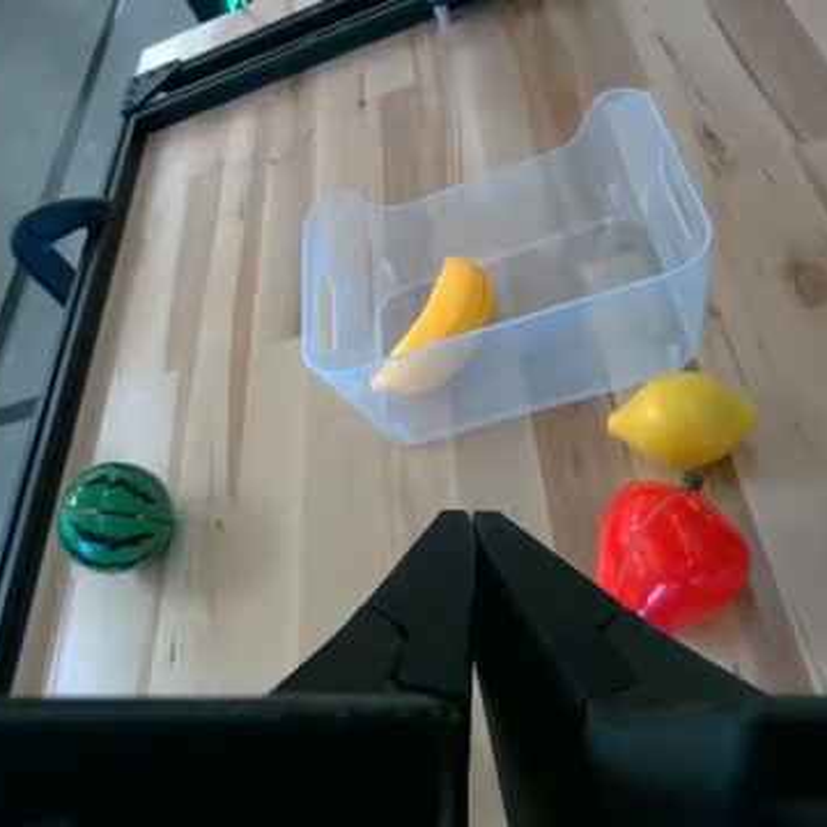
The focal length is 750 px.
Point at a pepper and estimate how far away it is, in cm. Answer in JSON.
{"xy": [671, 547], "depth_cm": 29.3}
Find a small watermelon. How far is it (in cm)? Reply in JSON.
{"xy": [116, 515], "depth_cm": 40.1}
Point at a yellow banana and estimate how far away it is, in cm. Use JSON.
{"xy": [458, 308], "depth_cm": 41.0}
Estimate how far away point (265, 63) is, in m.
0.684
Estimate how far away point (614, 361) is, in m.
0.365
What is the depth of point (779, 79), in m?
0.464
